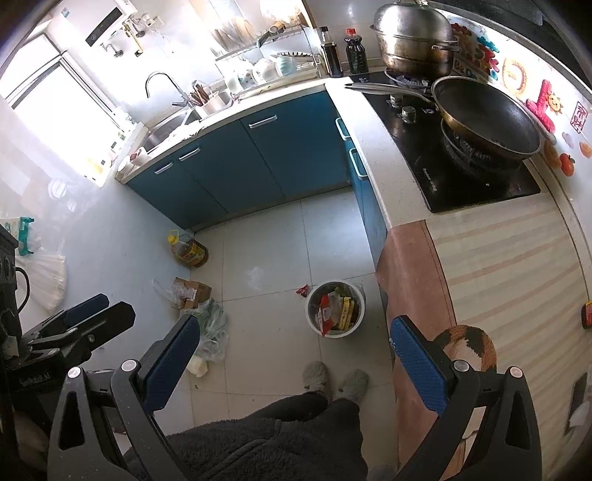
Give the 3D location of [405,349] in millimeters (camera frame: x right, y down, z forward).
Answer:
(53, 46, 94)

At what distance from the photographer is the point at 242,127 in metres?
0.95

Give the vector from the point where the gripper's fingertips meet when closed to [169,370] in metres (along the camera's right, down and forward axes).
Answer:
(-0.053, 0.013, -0.052)

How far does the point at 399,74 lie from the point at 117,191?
148.1cm

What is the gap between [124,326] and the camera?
12.9 centimetres

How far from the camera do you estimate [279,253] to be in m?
1.44

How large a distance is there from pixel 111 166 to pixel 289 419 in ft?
4.94

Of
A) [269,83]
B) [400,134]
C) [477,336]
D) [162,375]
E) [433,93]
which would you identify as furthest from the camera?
[269,83]

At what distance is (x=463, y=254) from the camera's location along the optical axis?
38.1cm

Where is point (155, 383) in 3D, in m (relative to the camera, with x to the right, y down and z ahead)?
(-0.053, 0.049, 0.065)

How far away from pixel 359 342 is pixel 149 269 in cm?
127.1

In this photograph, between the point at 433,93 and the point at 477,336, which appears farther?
the point at 433,93

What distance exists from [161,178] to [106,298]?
3.862 ft

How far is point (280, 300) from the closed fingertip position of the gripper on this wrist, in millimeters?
1214

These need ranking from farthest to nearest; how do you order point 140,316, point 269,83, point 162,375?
point 140,316, point 269,83, point 162,375

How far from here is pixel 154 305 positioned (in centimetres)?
118.5

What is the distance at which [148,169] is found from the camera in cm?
103.8

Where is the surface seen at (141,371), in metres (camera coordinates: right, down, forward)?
(-0.058, 0.045, 0.065)

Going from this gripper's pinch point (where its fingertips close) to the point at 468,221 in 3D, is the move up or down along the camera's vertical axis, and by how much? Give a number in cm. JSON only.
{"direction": "up", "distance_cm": 10.5}

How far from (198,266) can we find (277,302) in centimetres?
69.8

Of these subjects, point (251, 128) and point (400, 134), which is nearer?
point (400, 134)

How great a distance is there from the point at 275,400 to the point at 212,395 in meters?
0.42

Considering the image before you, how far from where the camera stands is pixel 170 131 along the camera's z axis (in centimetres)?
124.1

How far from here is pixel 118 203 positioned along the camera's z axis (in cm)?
101.7

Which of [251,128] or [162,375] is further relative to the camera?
[251,128]

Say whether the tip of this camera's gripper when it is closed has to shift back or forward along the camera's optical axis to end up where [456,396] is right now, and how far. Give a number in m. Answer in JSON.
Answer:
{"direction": "back", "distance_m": 0.078}

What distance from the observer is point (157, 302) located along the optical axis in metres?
1.21
